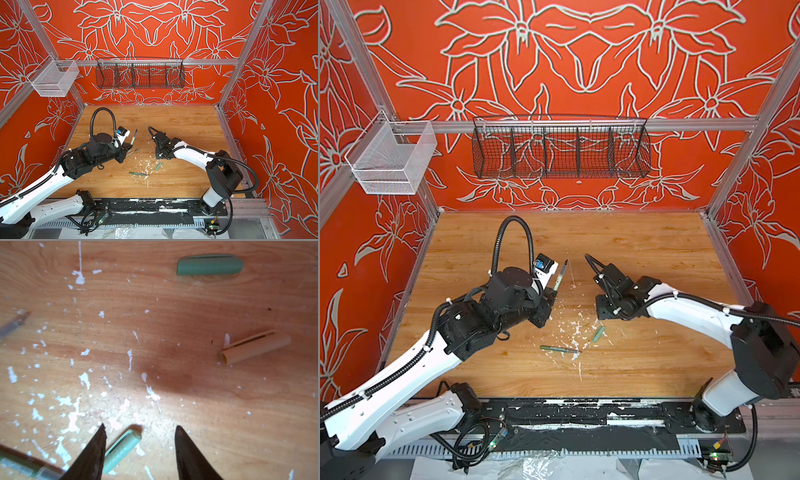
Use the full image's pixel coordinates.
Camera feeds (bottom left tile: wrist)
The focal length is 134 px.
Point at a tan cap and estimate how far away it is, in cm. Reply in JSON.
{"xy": [255, 347], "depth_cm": 12.6}
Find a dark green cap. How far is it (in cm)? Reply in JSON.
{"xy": [209, 265], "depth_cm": 12.5}
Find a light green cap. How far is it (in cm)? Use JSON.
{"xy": [121, 449], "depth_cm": 15.0}
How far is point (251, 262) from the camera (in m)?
0.129
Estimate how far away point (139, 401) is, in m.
0.152
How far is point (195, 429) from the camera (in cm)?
14.7
